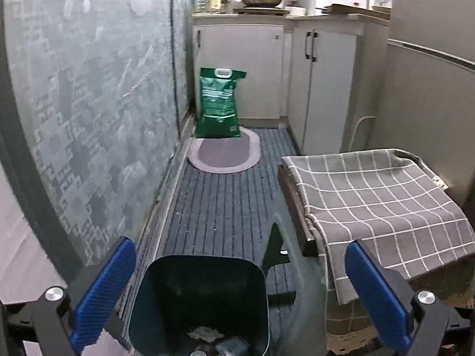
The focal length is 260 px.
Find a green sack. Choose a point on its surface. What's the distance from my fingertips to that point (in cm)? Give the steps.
Where the fingertips would meet: at (237, 234), depth ≈ 13.1 cm
Green sack: at (218, 104), depth ≈ 149.6 cm
Forward = object depth - fingertip depth = 149.6 - 13.1 = 136.5 cm
Right of the fingertips ≈ -11.3 cm
Down from the fingertips ≈ -39.9 cm
Straight-line distance = √(forward² + right² + down²) = √(136.5² + (-11.3)² + (-39.9)²) = 142.7 cm
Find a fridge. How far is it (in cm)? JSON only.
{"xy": [450, 55], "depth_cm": 33.6}
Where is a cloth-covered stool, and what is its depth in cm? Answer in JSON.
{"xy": [381, 208], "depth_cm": 34.4}
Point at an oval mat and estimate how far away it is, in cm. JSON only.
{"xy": [225, 155], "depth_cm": 139.4}
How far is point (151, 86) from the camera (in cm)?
78.7
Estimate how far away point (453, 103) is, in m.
0.350
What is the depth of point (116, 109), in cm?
54.1
